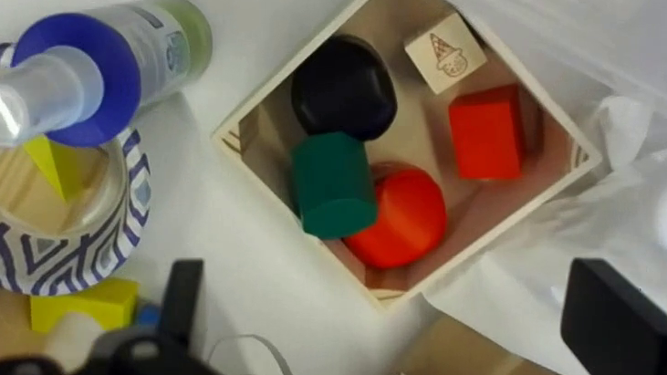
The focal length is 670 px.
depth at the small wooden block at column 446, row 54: 0.348 m
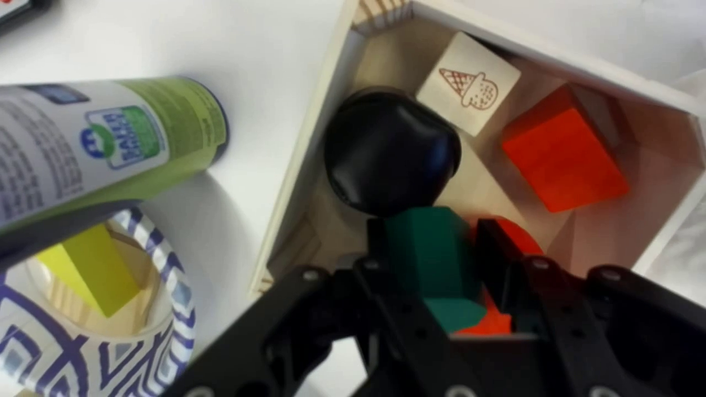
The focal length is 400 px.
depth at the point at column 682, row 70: 0.170 m
